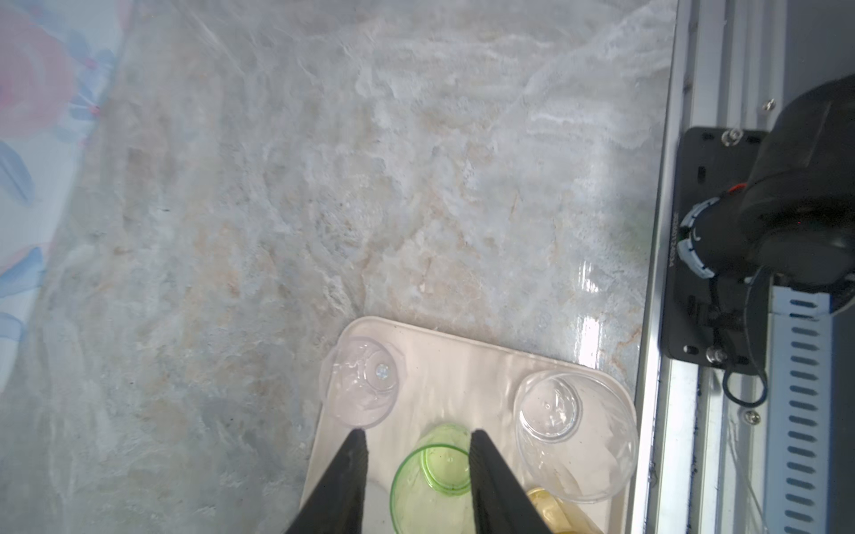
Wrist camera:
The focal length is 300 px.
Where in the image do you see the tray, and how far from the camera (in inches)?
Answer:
(462, 360), 11 inches
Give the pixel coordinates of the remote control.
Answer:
I don't see the remote control anywhere in the frame.
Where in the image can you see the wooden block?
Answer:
I can't answer that: there isn't a wooden block in the photo.
